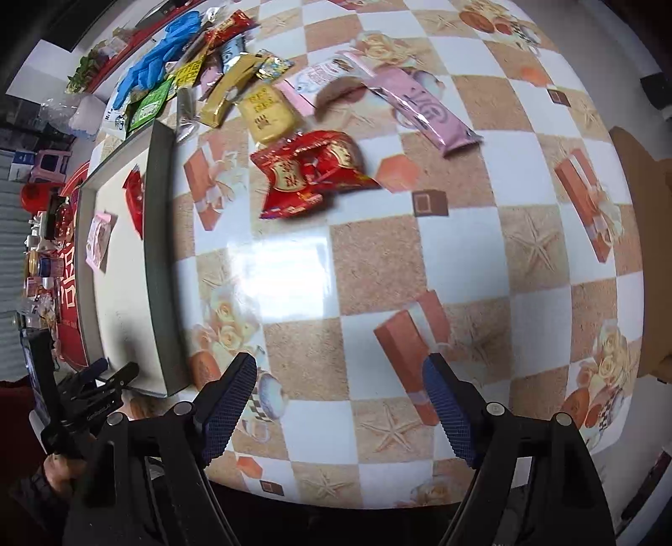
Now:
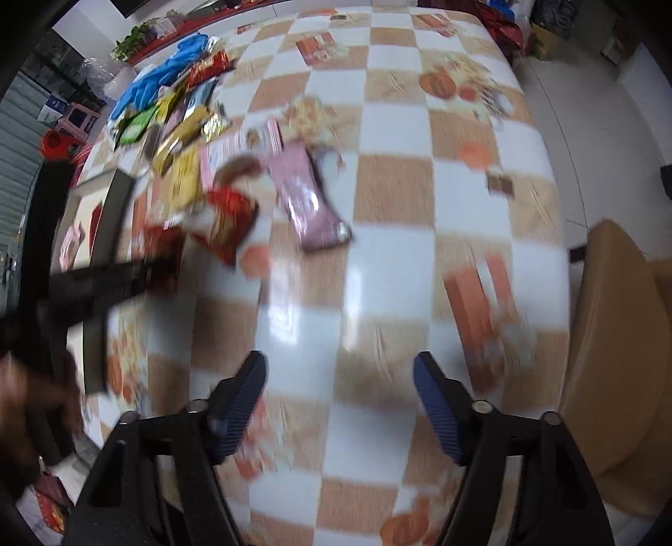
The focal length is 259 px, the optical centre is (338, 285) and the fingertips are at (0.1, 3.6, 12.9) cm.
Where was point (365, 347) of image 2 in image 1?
[523, 231]
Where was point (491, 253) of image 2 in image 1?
[574, 148]
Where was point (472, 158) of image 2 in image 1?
[532, 78]
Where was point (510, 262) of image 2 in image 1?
[586, 154]
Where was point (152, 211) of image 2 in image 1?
[219, 163]
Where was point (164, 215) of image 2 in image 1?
[242, 159]
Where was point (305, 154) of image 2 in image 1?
[407, 75]
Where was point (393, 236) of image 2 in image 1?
[509, 138]
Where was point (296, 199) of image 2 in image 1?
[424, 110]
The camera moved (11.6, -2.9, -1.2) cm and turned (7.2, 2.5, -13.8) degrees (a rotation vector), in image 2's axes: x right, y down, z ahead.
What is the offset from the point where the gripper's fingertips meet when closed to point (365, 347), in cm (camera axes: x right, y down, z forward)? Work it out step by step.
Match in image 1: (523, 231)
Lens distortion: too large to triangulate
Estimated depth ~ 17.3 cm
Right of the camera ~ 1.8 cm
Down from the camera ~ 4.3 cm
Offset = (right, down, depth) - fingertips = (1.8, 4.3, 17.3) - (0.1, 3.6, 12.9) = (1.7, 0.7, 4.4) cm
Between the fingers? no
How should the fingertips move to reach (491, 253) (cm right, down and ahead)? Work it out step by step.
Match in image 1: (574, 148)
Lens distortion: too large to triangulate
Estimated depth ~ 16.5 cm
Right of the camera ~ 11.2 cm
Down from the camera ~ -2.3 cm
Offset = (right, down, depth) - fingertips = (11.2, -2.3, 16.5) - (0.1, 3.6, 12.9) = (11.1, -5.9, 3.6) cm
Between the fingers? no
